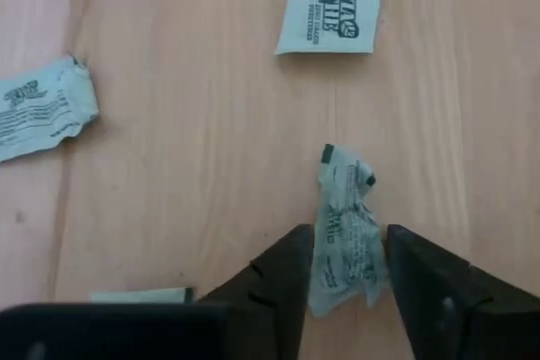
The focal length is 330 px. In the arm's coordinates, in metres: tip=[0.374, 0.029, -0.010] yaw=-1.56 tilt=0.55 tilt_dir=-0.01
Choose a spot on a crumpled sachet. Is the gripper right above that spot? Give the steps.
Crumpled sachet: pixel (346, 216)
Where the gripper would land: (346, 236)
Gap right in the picture ≈ 0.000 m
Gap up in the picture ≈ 0.006 m
Picture right, in the arm's axes = (cos(yaw), sin(yaw)) = (cos(-1.56), sin(-1.56)) = (0.011, -1.000)
Picture up, in the arm's axes = (-sin(yaw), cos(yaw)) = (1.000, 0.011)
Move = gap right × picture right + gap up × picture up = 0.000 × (0.011, -1.000) + 0.006 × (1.000, 0.011) = (0.006, 0.000) m
Goal = tip + move = (0.374, 0.029) + (0.006, 0.000) = (0.380, 0.029) m
Length of the move = √(0.006² + 0.000²) = 0.006 m
Lined up (within 0.02 m)? 0.006 < 0.02, so yes
